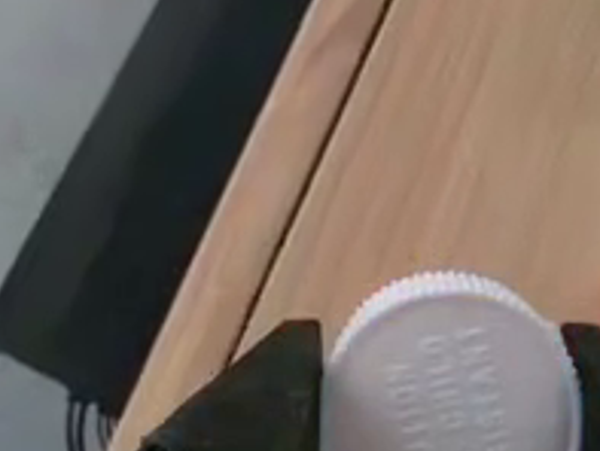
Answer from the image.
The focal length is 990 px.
1. What depth does the camera see the round white cap at column 351, row 446 at? No need to be exact. Reply in plain English.
Somewhere near 0.10 meters.
2. What depth does the camera see the white-capped bottle at column 449, row 412 at? No need to be exact. Reply in plain English.
Somewhere near 0.10 meters.
3. What depth does the camera see the spot at pixel column 458, row 144 at? No need to be exact. Reply in plain English.
Somewhere near 0.17 meters.
4. What depth does the camera see the spot at pixel column 449, row 251 at? No need to be exact. Reply in plain English.
Somewhere near 0.17 meters.
5. What depth does the camera see the spot at pixel column 138, row 71 at? No need to be exact. Reply in plain English.
Somewhere near 0.70 meters.
6. What depth does the camera see the spot at pixel column 394, row 330 at? No need to be exact. Reply in plain English.
Somewhere near 0.10 meters.
